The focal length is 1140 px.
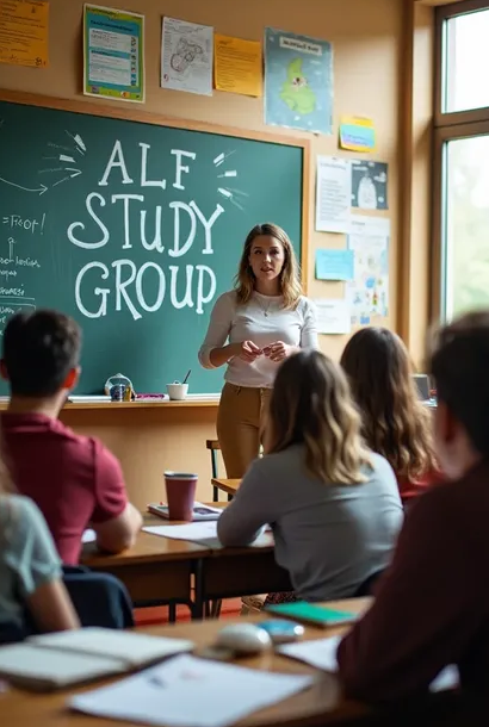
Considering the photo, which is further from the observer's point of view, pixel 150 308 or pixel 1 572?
pixel 150 308

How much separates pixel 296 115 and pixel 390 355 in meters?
3.17

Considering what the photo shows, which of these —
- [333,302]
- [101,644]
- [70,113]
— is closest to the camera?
[101,644]

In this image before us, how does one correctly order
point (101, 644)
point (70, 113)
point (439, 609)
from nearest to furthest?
point (439, 609)
point (101, 644)
point (70, 113)

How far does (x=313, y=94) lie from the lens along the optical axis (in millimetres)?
5977

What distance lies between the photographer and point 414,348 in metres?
6.42

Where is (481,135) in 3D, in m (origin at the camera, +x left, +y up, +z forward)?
(-1.29, 1.24, 6.19)

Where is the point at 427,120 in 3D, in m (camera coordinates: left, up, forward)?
(-1.03, 1.37, 6.40)

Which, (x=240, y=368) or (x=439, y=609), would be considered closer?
(x=439, y=609)

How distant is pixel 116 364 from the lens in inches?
208

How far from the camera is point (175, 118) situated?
543cm

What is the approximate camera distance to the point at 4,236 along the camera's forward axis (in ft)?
16.1

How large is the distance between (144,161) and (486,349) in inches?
162

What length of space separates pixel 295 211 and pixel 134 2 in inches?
53.1

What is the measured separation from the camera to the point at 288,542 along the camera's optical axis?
2681mm

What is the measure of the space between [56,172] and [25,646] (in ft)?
12.0

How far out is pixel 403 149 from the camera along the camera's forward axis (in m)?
6.39

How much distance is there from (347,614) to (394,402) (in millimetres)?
1086

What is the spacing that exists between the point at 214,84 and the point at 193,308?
3.62 ft

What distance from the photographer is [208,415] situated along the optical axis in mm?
5629

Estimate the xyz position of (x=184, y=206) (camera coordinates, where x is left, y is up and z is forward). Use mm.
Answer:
(292, 759, 5513)

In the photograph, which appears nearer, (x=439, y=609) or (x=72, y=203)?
(x=439, y=609)

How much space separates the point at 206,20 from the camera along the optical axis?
18.2 ft
